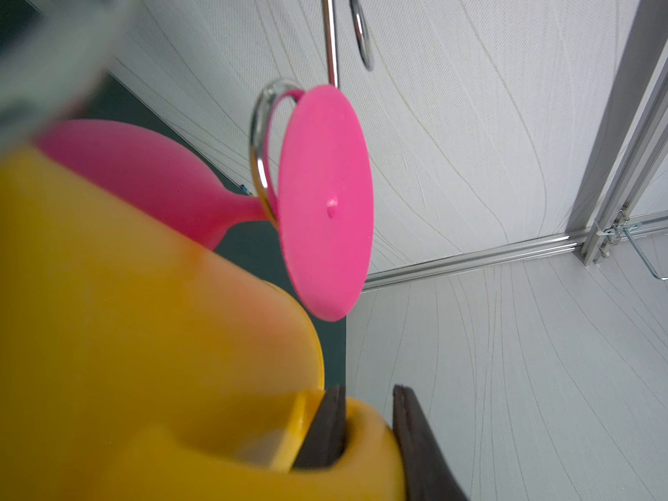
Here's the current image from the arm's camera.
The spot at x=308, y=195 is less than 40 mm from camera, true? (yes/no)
No.
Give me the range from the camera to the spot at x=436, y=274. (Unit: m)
Approximately 0.68 m.
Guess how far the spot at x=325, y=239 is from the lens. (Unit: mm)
Its depth is about 91 mm.
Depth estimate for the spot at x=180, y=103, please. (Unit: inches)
It's about 15 in away.
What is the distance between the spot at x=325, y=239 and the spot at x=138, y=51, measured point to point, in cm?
Looks like 40 cm.
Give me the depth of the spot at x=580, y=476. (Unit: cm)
43 cm, roughly.
